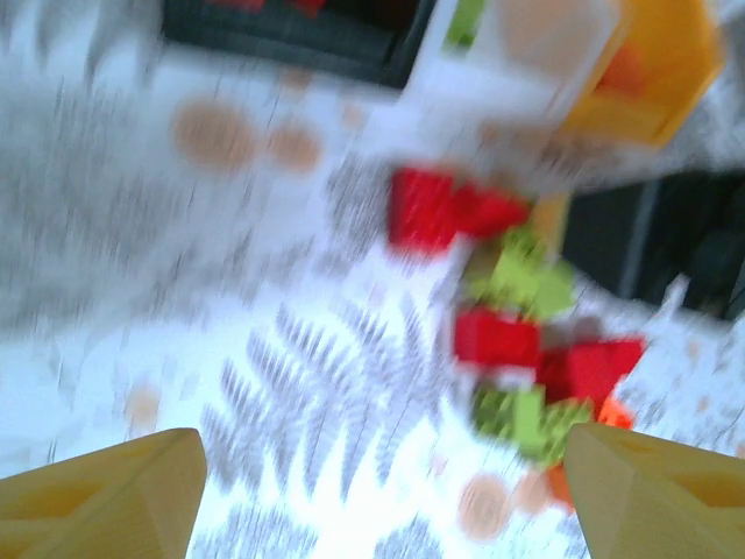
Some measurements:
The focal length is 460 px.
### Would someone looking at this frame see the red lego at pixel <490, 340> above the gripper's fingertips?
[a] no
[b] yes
b

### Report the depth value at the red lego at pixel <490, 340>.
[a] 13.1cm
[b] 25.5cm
b

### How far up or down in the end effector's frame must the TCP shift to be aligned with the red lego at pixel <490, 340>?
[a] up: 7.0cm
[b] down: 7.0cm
b

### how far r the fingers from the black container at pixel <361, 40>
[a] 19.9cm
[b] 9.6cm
a

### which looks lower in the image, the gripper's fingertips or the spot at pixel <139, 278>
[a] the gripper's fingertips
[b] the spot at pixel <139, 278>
a

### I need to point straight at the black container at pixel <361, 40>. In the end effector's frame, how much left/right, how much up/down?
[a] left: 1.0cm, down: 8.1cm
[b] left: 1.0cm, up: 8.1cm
b

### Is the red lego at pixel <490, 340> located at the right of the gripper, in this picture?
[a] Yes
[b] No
a

